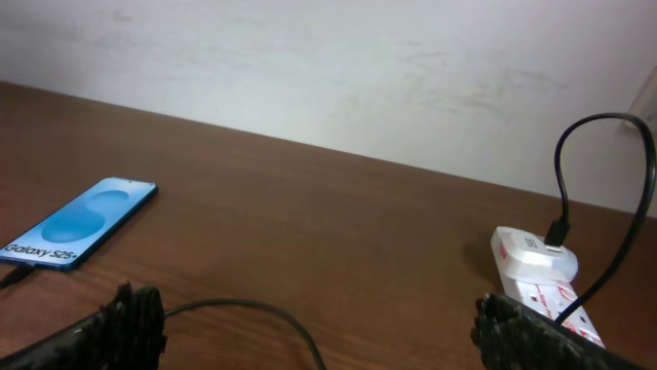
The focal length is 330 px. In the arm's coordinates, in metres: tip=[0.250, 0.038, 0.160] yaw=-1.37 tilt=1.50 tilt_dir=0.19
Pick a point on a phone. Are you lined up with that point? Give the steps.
Phone: at (55, 246)
Where the gripper would land if it went straight down: below the picture
Offset right in the picture ~ -0.246 m
Offset up in the picture ~ 0.185 m
Picture right, in the arm's axes = (cos(yaw), sin(yaw)) = (cos(-1.37), sin(-1.37)) = (0.199, -0.980)
Picture up, in the arm's axes = (-sin(yaw), cos(yaw)) = (0.980, 0.199)
Move = offset right * picture right + offset up * picture up = -0.246 * (0.199, -0.980) + 0.185 * (0.980, 0.199) = (0.132, 0.278) m
New position = tip + move = (0.250, 0.038) + (0.132, 0.278) = (0.382, 0.316) m
Distance to move = sqrt(0.132**2 + 0.278**2) = 0.308 m
Lined up (within 0.02 m)? 0.308 >= 0.02, so no
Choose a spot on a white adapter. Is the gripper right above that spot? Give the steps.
White adapter: at (537, 266)
Where the gripper would land if it went straight down: below the picture
Offset right in the picture ~ 0.225 m
Offset up in the picture ~ 0.183 m
Picture right, in the arm's axes = (cos(yaw), sin(yaw)) = (cos(-1.37), sin(-1.37)) = (0.199, -0.980)
Picture up, in the arm's axes = (-sin(yaw), cos(yaw)) = (0.980, 0.199)
Move = offset right * picture right + offset up * picture up = 0.225 * (0.199, -0.980) + 0.183 * (0.980, 0.199) = (0.224, -0.184) m
New position = tip + move = (0.250, 0.038) + (0.224, -0.184) = (0.474, -0.146) m
Distance to move = sqrt(0.224**2 + (-0.184)**2) = 0.290 m
Lined up (within 0.02 m)? 0.290 >= 0.02, so no
